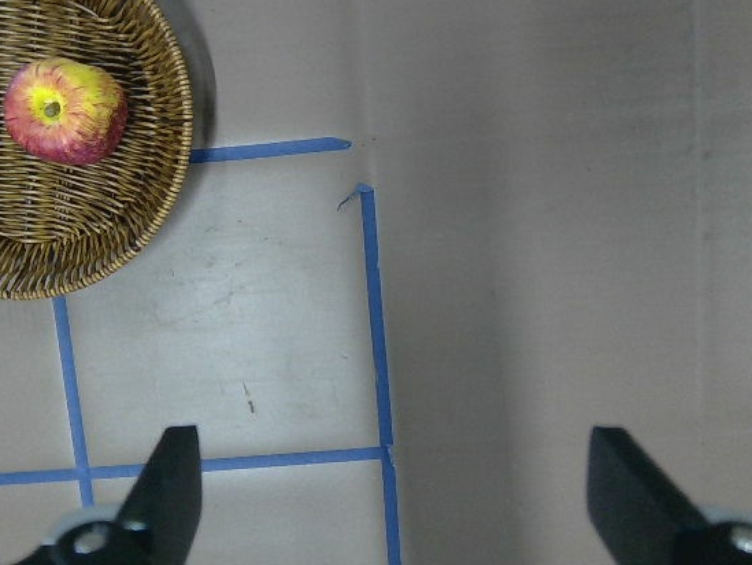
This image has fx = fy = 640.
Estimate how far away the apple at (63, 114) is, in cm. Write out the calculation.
Real size ≈ 6.4 cm
Edge pixels: (50, 161), (78, 62)
Apparent size = √((78 - 50)² + (161 - 62)²) = 103 px
Distance from the camera = focal length × real size / apparent size = 640 × 6.4 / 103 = 39.8 cm
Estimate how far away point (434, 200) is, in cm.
46.1
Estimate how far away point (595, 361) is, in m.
0.476
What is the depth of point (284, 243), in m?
0.468
